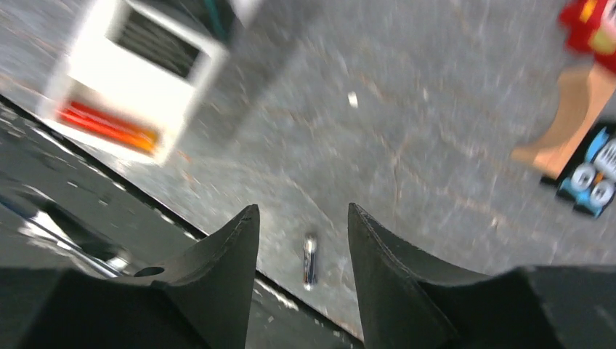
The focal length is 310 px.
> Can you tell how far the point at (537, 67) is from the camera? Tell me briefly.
That's 23.8 centimeters.
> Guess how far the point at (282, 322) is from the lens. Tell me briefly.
It's 26.3 centimeters away.
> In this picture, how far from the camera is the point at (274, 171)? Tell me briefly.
Around 23.8 centimeters.
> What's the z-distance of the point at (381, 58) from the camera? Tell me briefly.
22.7 centimeters.
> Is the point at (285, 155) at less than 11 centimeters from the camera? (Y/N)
N
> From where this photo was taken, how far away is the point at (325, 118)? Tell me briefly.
Depth: 23.3 centimeters.
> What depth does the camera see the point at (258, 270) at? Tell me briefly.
Around 25.3 centimeters.
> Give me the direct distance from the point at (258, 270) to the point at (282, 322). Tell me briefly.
I get 5.1 centimeters.
